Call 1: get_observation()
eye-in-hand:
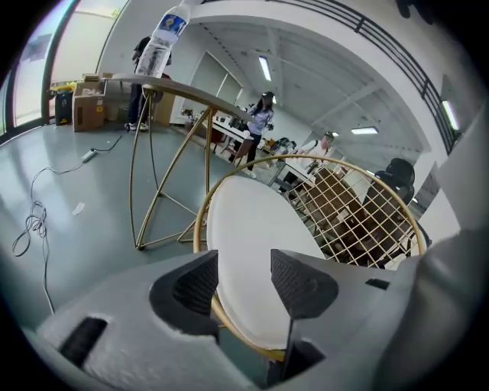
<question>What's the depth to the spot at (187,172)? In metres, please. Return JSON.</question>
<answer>{"answer_m": 1.07}</answer>
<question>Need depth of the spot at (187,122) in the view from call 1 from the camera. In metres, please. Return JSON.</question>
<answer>{"answer_m": 3.10}</answer>
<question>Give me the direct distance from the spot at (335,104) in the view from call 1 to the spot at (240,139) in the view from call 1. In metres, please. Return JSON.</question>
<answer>{"answer_m": 3.19}</answer>
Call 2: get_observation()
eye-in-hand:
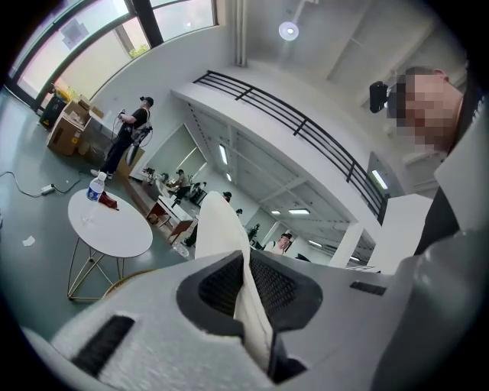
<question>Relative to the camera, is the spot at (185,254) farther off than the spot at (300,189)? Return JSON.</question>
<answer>{"answer": false}</answer>
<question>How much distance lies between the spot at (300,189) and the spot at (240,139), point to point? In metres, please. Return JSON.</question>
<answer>{"answer_m": 2.06}</answer>
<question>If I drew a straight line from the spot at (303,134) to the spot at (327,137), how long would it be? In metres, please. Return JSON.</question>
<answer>{"answer_m": 0.60}</answer>
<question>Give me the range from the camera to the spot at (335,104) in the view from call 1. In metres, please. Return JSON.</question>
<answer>{"answer_m": 2.20}</answer>
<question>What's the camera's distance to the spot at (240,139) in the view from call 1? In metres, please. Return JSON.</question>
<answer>{"answer_m": 1.51}</answer>
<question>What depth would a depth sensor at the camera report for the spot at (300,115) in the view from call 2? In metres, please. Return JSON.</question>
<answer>{"answer_m": 2.09}</answer>
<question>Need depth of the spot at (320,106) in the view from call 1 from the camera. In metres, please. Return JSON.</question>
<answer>{"answer_m": 2.85}</answer>
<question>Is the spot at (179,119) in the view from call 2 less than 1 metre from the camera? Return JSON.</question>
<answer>{"answer": false}</answer>
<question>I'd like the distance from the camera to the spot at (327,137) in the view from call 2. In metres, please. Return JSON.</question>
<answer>{"answer_m": 2.03}</answer>
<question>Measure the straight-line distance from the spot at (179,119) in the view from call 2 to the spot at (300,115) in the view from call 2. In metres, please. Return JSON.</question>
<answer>{"answer_m": 3.40}</answer>
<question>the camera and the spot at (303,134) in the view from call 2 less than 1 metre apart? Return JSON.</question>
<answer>{"answer": false}</answer>
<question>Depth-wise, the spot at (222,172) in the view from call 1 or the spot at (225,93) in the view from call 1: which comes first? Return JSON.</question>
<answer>{"answer": "spot at (222,172) in the view from call 1"}</answer>
